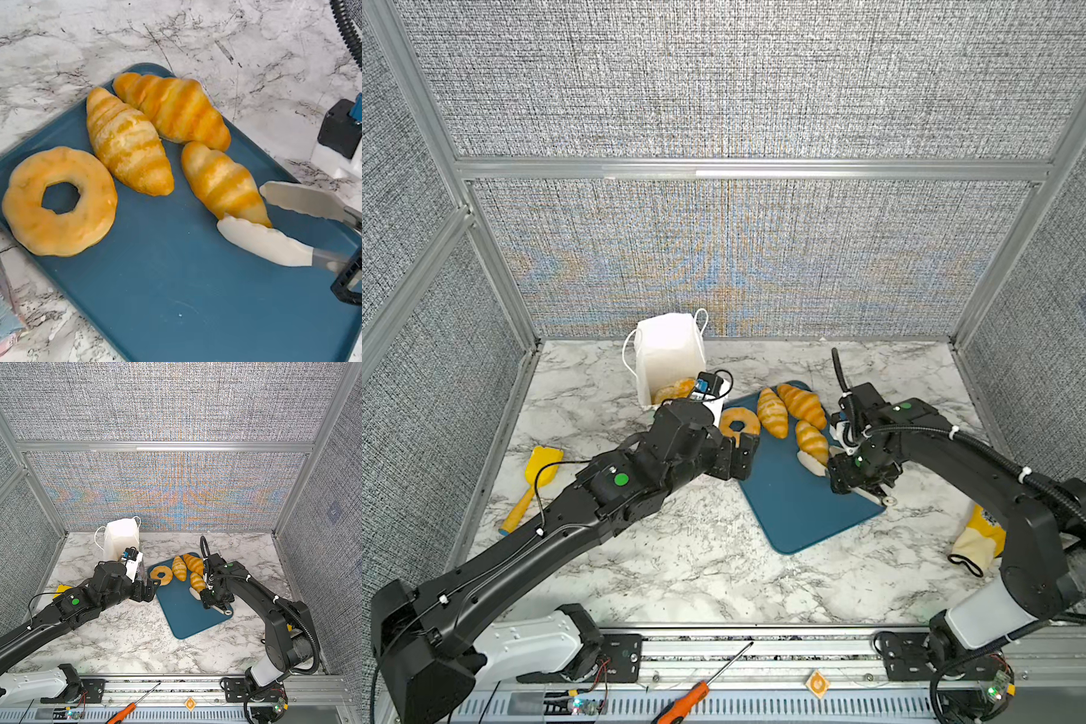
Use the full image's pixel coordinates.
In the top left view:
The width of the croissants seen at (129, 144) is 63 millimeters.
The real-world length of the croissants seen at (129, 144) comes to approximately 136 millimeters.
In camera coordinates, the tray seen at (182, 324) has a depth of 352 millimeters.
